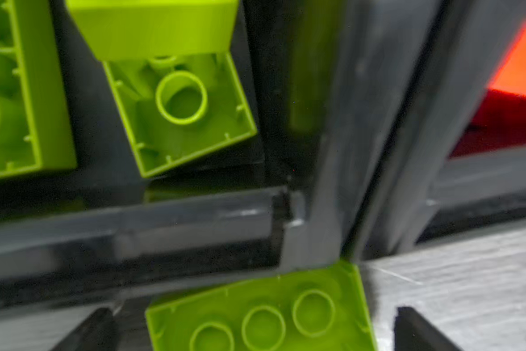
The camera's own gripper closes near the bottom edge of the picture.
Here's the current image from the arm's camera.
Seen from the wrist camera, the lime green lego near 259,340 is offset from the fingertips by four millimetres right.
